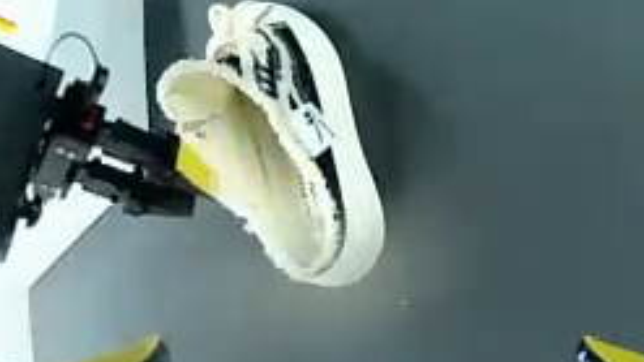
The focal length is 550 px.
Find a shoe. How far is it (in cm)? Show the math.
Position in the image: (280, 152)
Endpoints: (184, 176), (355, 121)
Apparent span = √((355 - 184)² + (176 - 121)²) = 180 px
Actual span ≈ 12.2 cm
Distance from the camera = focal length × actual span / apparent span = 550 × 12.2 / 180 = 37.3 cm
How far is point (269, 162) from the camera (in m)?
0.369
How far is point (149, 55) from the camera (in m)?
0.647
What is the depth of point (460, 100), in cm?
36.9
